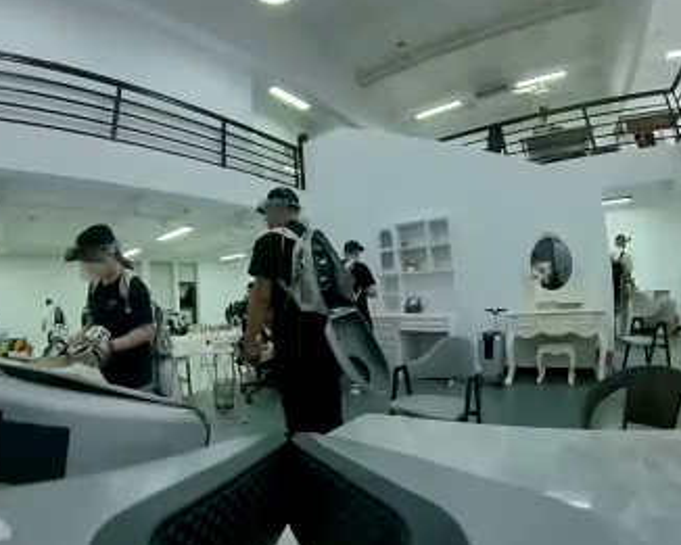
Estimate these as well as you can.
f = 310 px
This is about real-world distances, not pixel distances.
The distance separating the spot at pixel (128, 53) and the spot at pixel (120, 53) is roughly 0.11 m.
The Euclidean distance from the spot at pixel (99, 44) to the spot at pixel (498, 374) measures 5.72 m.
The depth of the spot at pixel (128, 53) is 2.89 m.
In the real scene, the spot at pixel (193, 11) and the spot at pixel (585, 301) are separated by 6.01 m, point to point.
